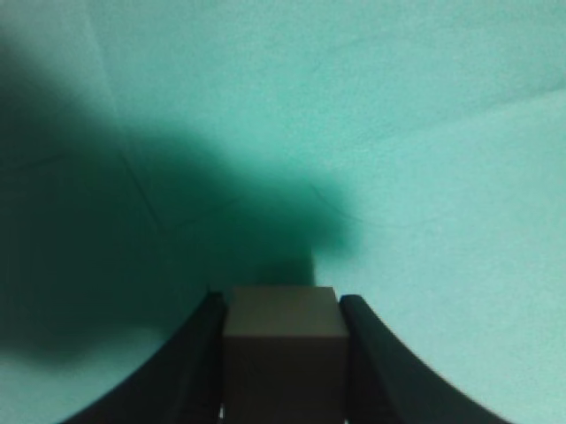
Could you work out the distance between point x=368, y=411 and point x=404, y=59, in centimeters? Answer: Just about 10.0 centimeters.
distance camera point x=187, y=374
Report lengths in centimeters. Answer: The depth is 7.8 centimeters.
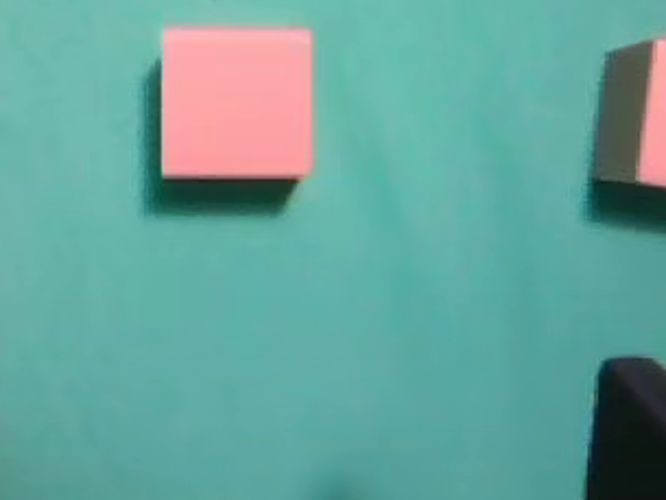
Could you work out the distance between point x=322, y=496 and point x=208, y=51, in centimeters? Answer: Just about 10.4 centimeters.
distance camera point x=326, y=498
Report lengths in centimeters. Answer: The depth is 25.0 centimeters.
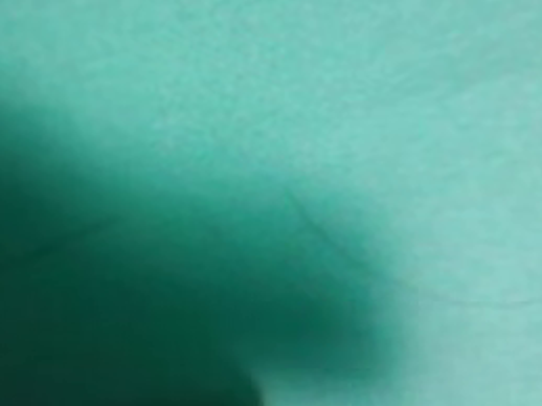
Could you work out the distance between point x=93, y=300 and point x=304, y=214, in centimeters? Answer: Just about 2.9 centimeters.
distance camera point x=392, y=258
Report lengths in centimeters. Answer: The depth is 13.3 centimeters.
